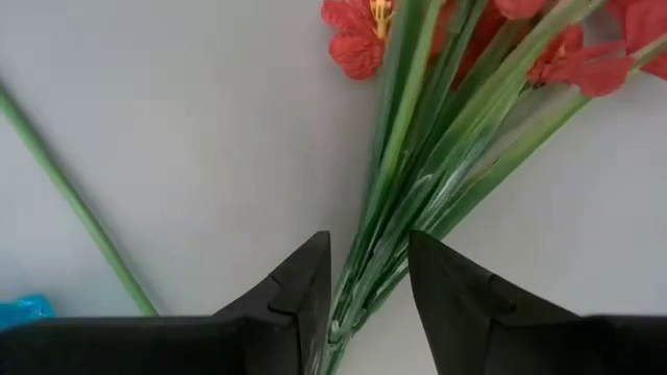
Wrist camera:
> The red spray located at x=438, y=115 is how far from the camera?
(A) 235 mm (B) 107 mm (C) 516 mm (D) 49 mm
(B)
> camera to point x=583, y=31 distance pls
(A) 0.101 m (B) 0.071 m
(A)
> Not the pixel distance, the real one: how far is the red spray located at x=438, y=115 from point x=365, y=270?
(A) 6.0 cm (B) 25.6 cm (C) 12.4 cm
(A)
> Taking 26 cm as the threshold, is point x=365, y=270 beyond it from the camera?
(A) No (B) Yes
(A)
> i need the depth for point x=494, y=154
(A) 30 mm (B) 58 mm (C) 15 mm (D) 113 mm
(D)
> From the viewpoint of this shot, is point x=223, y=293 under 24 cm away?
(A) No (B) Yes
(B)
